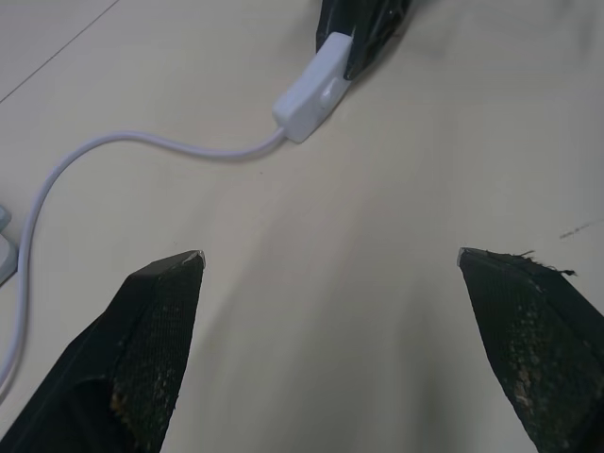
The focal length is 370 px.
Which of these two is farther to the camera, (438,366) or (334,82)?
(334,82)

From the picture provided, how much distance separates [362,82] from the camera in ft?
0.701

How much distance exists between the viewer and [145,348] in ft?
0.218

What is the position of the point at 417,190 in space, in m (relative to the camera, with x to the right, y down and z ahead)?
(0.055, -0.018, 0.176)

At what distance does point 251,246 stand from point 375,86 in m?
0.116

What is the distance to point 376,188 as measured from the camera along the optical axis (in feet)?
0.593

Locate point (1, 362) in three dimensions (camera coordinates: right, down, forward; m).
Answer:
(-0.139, 0.063, 0.170)

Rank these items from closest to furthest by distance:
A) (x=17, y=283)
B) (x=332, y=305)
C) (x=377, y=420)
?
(x=377, y=420)
(x=332, y=305)
(x=17, y=283)

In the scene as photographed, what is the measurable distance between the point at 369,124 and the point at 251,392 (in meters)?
0.143

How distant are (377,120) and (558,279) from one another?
0.145 m

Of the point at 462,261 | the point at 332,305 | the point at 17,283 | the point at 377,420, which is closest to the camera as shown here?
the point at 462,261

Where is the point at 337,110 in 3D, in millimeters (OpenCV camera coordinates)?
(20, -65, 207)

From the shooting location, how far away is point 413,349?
0.140 meters

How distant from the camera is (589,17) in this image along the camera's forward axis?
208 mm

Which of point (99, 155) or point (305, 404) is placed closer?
point (305, 404)

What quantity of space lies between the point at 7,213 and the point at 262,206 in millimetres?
150

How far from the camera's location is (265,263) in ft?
0.565

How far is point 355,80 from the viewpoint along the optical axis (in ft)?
0.707

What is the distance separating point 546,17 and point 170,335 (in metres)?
0.263

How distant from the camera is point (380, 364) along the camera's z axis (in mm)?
142

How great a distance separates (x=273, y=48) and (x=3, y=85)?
208 mm

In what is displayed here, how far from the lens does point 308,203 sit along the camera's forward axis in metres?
0.183
